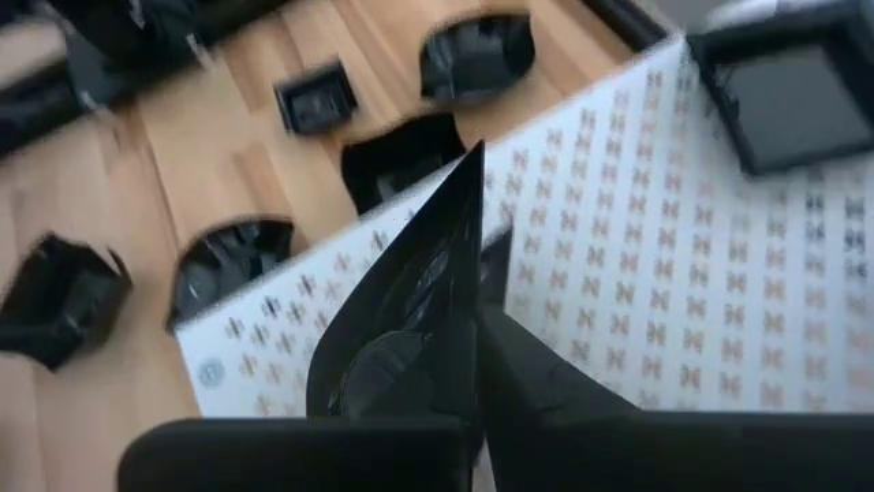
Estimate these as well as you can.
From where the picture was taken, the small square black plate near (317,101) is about 366 mm away.
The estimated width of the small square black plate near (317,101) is 61 mm.
